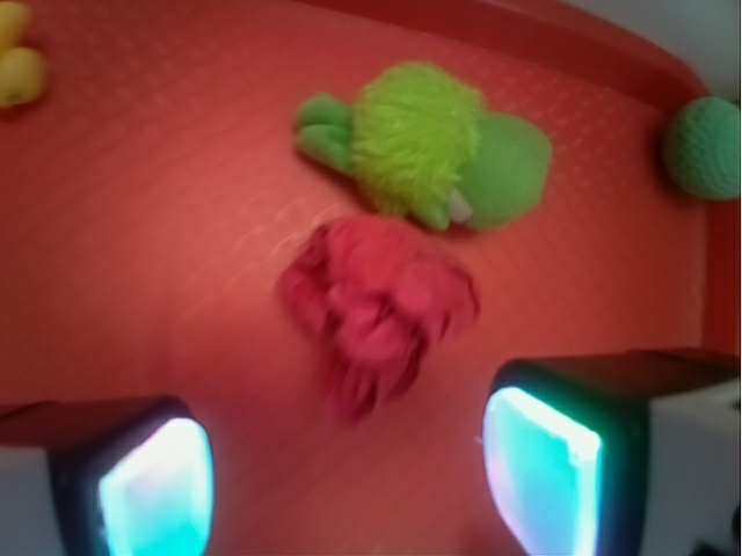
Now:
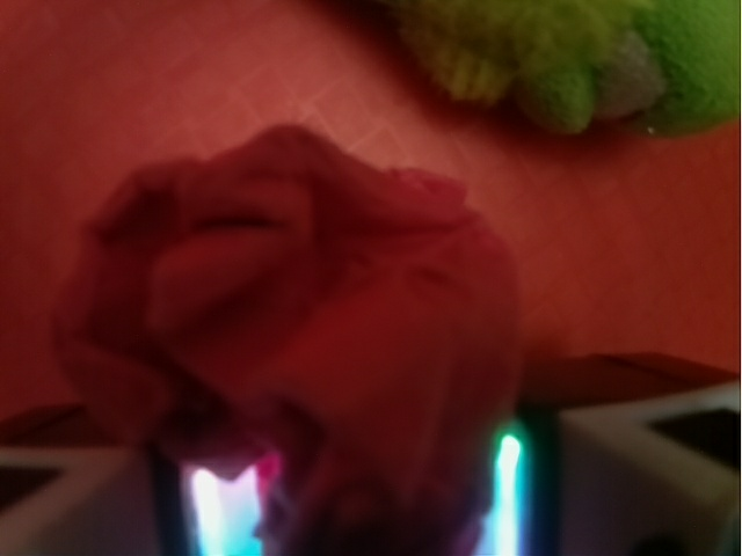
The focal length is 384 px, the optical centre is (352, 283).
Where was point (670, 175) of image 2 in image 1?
[510, 243]
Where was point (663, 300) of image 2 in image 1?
[513, 311]
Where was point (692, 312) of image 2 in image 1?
[534, 317]
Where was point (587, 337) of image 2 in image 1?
[468, 331]
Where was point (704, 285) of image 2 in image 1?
[540, 302]
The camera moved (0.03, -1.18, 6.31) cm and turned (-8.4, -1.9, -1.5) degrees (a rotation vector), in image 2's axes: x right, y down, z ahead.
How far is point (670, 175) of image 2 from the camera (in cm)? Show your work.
Same point in image 1: (510, 243)
Lens distortion: too large to triangulate
Estimated depth ≈ 7.0 cm
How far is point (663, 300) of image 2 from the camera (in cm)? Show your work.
Same point in image 1: (513, 311)
Lens distortion: too large to triangulate
Estimated depth ≈ 7.2 cm
